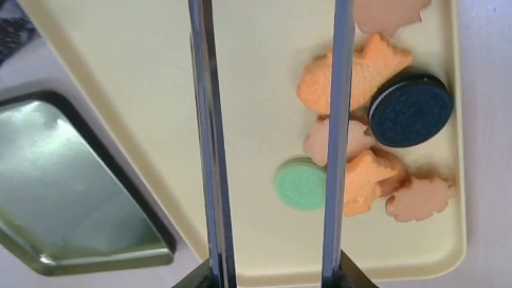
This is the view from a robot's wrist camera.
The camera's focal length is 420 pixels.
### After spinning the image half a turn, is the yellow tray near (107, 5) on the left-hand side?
No

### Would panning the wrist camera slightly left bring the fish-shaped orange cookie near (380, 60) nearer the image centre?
No

